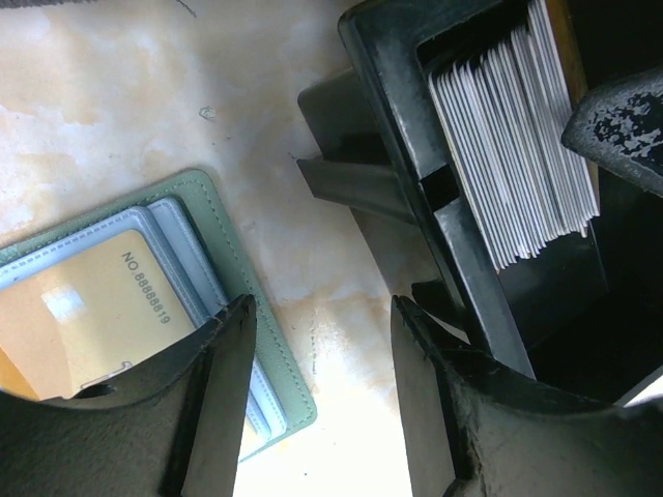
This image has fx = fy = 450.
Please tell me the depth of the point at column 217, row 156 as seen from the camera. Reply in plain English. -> The camera is 14.5 centimetres from the point at column 217, row 156.
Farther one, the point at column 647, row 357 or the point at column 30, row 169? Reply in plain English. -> Farther: the point at column 647, row 357
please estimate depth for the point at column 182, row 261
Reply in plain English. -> It's 14.5 centimetres away.
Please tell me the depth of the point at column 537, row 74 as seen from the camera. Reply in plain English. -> Around 10.8 centimetres.
